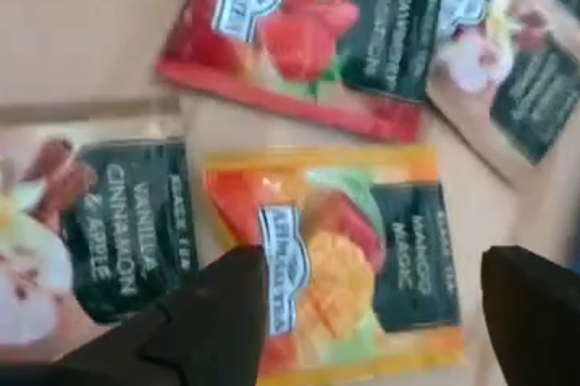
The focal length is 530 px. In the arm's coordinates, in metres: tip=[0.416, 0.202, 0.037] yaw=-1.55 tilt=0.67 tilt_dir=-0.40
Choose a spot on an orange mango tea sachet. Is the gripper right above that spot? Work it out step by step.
Orange mango tea sachet: at (346, 267)
Where the gripper would land: (320, 266)
Error right in the picture ~ 0.008 m
Error up in the picture ~ 0.000 m
Picture right, in the arm's axes = (cos(yaw), sin(yaw)) = (cos(-1.55), sin(-1.55)) = (0.021, -1.000)
Picture up, in the arm's axes = (-sin(yaw), cos(yaw)) = (1.000, 0.021)
Move = error right * picture right + error up * picture up = 0.008 * (0.021, -1.000) + 0.000 * (1.000, 0.021) = (0.000, -0.008) m
Target = tip + move = (0.416, 0.202) + (0.000, -0.008) = (0.416, 0.194) m
Length of the move = sqrt(0.000**2 + (-0.008)**2) = 0.008 m
Lined up (within 0.02 m)? 0.008 < 0.02, so yes
